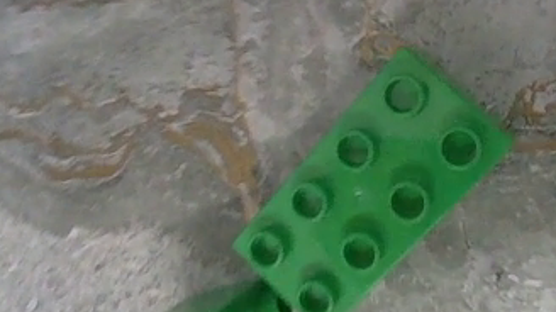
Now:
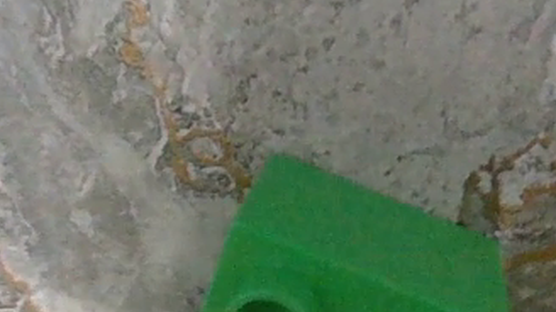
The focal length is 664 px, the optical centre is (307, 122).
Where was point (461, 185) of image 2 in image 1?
[514, 94]
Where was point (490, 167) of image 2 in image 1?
[532, 87]
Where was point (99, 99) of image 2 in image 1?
[334, 4]
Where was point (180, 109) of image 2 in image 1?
[377, 19]
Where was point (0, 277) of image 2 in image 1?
[232, 96]
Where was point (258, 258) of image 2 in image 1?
[411, 73]
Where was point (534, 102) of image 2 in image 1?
out of view
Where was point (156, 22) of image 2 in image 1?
out of view
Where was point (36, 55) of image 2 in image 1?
out of view
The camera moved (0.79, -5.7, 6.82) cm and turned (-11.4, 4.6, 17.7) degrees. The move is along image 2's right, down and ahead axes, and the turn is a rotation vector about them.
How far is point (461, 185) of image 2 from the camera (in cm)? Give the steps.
In image 1: (514, 94)
Lens distortion: small
With the camera's turn undone = (514, 94) rotated by (11.4, -4.6, -17.7) degrees = (425, -93)
Parallax in y = -93 − 185 = -278 px
Pixels from centre = -93 − 122 = -215 px
Depth = (focal length × move down − pixels from centre × move ahead) / parallax = (664 × (-5.7) − (-215) × 6.82) / (-278) = (-3784.8 − (-1466.3)) / (-278) = -2318.5 / (-278) = 8.3 cm
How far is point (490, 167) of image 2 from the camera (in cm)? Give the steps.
In image 1: (532, 87)
Lens distortion: small
With the camera's turn undone = (532, 87) rotated by (11.4, -4.6, -17.7) degrees = (440, -105)
Parallax in y = -105 − 167 = -272 px
Pixels from centre = -105 − 122 = -227 px
Depth = (focal length × move down − pixels from centre × move ahead) / parallax = (664 × (-5.7) − (-227) × 6.82) / (-272) = (-3784.8 − (-1548.14)) / (-272) = -2236.66 / (-272) = 8.2 cm
